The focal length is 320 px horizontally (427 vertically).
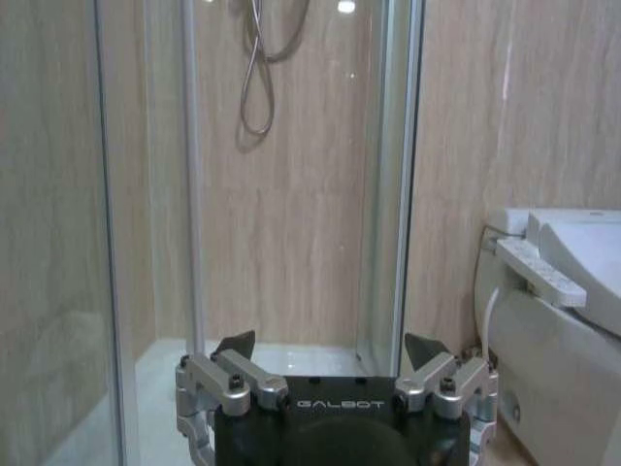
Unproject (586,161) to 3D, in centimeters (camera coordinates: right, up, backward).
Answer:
(97.5, 20.5, -114.2)

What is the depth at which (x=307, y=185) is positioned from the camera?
1120 millimetres

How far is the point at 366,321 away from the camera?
1.11 m

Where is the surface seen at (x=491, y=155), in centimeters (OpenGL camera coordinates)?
(62.7, 21.9, -113.4)

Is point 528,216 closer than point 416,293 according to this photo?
Yes

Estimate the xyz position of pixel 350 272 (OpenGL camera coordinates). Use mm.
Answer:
(124, -95, -1149)

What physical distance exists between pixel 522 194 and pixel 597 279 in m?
0.48

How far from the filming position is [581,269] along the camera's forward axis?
2.462 feet

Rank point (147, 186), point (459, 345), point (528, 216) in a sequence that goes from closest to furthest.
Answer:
point (528, 216)
point (147, 186)
point (459, 345)

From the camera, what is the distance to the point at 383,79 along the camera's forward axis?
1.02 meters

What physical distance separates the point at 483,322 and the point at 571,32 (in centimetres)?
82.4

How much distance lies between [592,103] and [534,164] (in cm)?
25.3

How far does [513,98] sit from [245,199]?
38.81 inches

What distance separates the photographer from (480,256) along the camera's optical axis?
3.667 ft

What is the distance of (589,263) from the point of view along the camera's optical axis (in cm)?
75.3

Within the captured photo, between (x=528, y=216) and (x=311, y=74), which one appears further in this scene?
(x=311, y=74)

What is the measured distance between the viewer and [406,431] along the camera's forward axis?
126 millimetres

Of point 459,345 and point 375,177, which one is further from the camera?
point 459,345

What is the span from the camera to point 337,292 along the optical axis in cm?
115.3

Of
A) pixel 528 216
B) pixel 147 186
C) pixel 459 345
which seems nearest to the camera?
pixel 528 216

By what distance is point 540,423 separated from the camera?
2.957 ft

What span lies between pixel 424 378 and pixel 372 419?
0.099 feet

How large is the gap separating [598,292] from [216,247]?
1.07m
